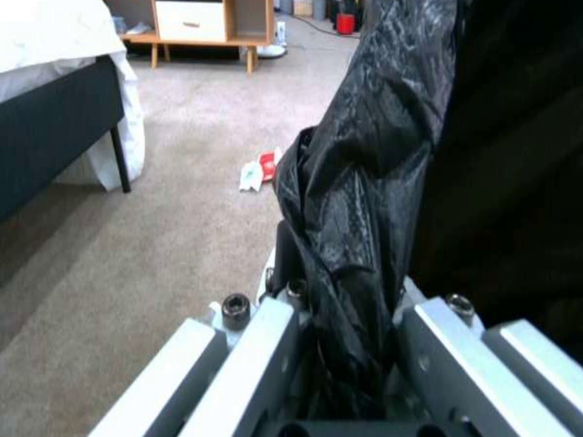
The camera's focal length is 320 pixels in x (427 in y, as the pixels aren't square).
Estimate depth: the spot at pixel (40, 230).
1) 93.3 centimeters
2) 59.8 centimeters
1

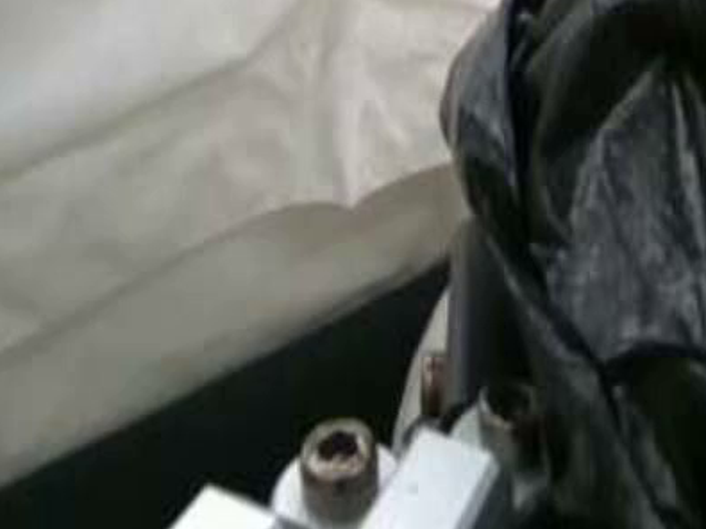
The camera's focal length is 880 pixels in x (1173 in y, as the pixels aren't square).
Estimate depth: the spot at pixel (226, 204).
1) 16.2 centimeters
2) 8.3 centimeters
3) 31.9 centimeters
3

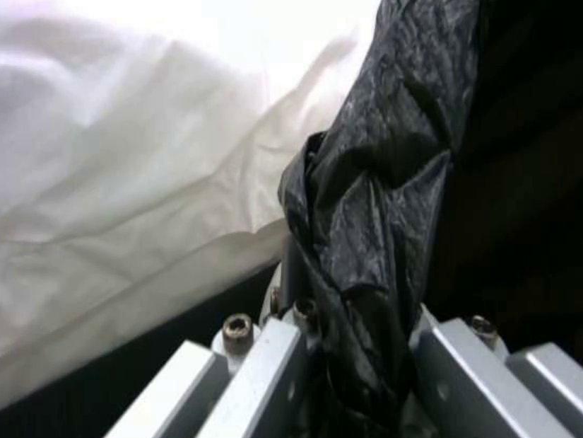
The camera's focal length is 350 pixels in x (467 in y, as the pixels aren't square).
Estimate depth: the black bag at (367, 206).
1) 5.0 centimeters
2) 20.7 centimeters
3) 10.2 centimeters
3

